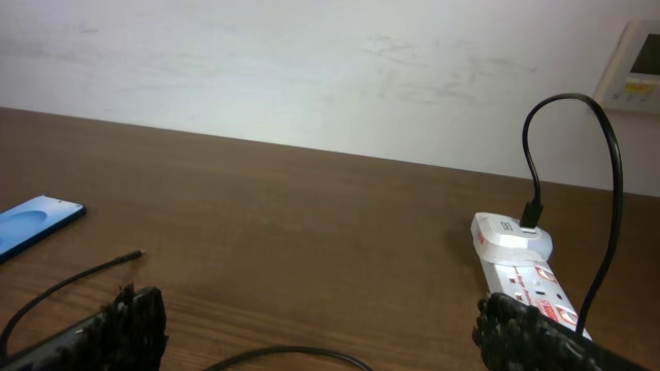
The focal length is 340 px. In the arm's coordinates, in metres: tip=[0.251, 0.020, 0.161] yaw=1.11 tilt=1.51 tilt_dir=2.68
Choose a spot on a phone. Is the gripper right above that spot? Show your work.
Phone: at (31, 221)
Going straight down, the gripper lands: below the picture
Error right in the picture ≈ -0.326 m
Error up in the picture ≈ 0.240 m
Picture right, in the arm's axes = (cos(yaw), sin(yaw)) = (cos(1.11), sin(1.11)) = (0.445, 0.896)
Picture up, in the arm's axes = (-sin(yaw), cos(yaw)) = (-0.896, 0.445)
Move = error right × picture right + error up × picture up = -0.326 × (0.445, 0.896) + 0.240 × (-0.896, 0.445) = (-0.360, -0.185) m
Target = tip + move = (0.251, 0.020) + (-0.360, -0.185) = (-0.109, -0.165) m
Length of the move = √((-0.360)² + (-0.185)²) = 0.405 m
Lined up (within 0.02 m)? 0.405 ≥ 0.02, so no
